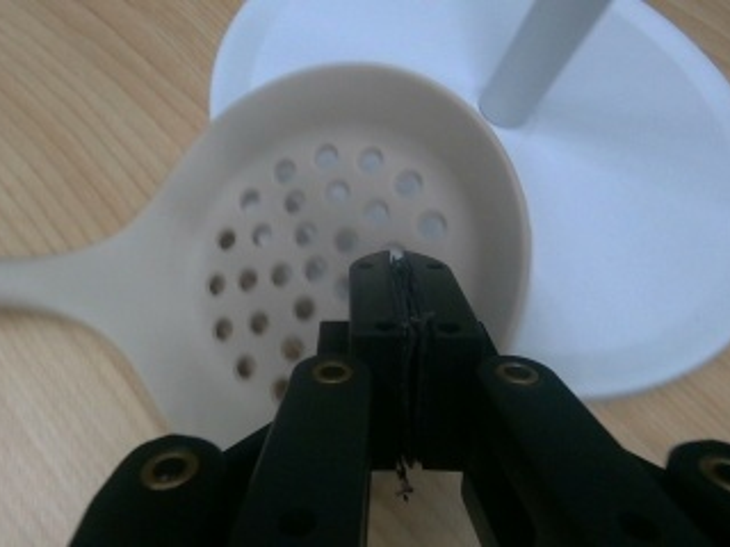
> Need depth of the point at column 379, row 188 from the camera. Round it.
approximately 12 centimeters
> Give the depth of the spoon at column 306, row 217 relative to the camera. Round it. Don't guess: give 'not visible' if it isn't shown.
approximately 12 centimeters
